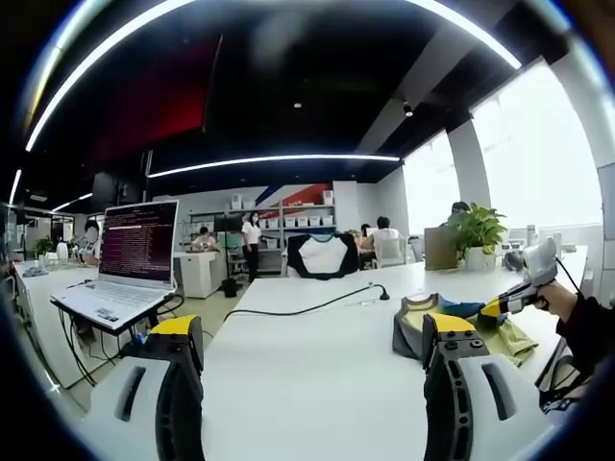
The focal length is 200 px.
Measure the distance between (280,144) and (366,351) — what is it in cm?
405.4

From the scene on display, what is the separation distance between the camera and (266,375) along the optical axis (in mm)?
284

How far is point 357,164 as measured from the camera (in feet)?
16.290

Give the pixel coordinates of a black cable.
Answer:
(296, 313)

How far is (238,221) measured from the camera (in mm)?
3792

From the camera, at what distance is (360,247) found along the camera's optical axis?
3.272m

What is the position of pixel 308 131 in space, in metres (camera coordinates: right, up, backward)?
(-0.100, 1.760, -3.373)

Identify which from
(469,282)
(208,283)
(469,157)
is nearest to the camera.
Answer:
(469,282)

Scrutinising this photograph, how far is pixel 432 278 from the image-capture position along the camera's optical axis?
2.822 ft

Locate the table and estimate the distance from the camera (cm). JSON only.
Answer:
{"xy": [317, 384], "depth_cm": 25.9}

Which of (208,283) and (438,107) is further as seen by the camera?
(208,283)

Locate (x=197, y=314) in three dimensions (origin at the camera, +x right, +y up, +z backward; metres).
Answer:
(-1.592, -1.176, -2.234)

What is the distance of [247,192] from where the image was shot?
5497 mm

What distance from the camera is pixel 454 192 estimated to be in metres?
2.768

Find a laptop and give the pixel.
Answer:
[135,259]

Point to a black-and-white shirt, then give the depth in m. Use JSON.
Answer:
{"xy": [322, 254], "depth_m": 1.322}

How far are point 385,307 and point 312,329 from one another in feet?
0.846

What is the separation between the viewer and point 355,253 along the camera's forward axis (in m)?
1.335

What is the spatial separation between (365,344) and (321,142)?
3980 millimetres

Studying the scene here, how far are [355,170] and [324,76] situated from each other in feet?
11.525

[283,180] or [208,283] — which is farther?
[283,180]
